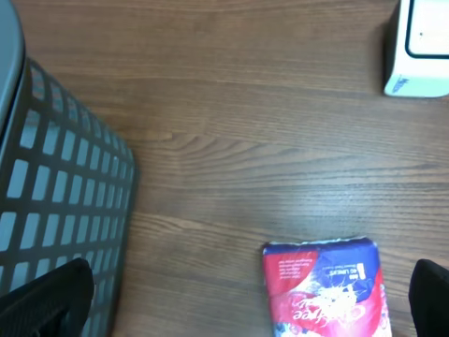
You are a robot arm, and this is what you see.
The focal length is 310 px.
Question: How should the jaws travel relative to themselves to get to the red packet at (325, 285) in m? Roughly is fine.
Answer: 0.09 right, 0.20 down, 0.18 forward

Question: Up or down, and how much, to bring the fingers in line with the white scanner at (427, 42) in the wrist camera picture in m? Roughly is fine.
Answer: 0.05 up

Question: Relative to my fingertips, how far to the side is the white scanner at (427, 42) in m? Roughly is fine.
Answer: 0.22 right

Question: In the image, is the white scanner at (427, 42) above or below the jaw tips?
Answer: above

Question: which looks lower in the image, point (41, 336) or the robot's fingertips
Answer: point (41, 336)

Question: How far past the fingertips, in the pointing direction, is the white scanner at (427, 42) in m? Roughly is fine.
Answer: 0.33

